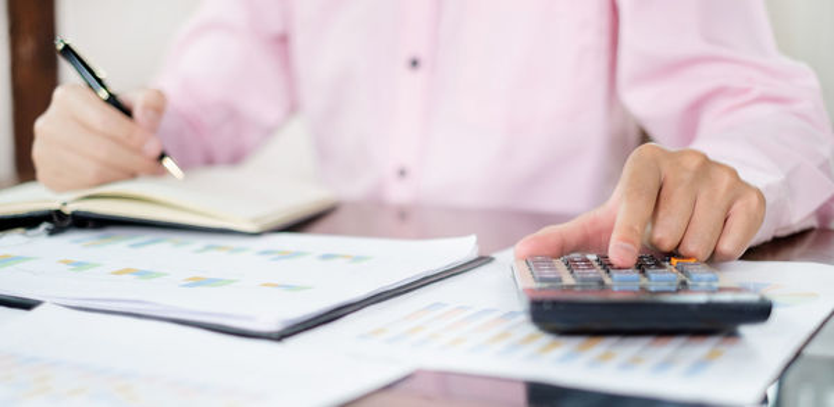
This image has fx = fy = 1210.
- the surface at 571,232/the black pen @ 106,93 closer to camera: The surface at 571,232.
- camera-to-surface at 494,127 distance: 111.8 centimetres.
- Euclidean distance the surface at 571,232 to the black pen @ 106,93: 38.8 centimetres.
- 3D dist the surface at 659,25 to the surface at 494,127: 19.0 centimetres.
- estimated depth of the surface at 754,107: 92.2 centimetres.
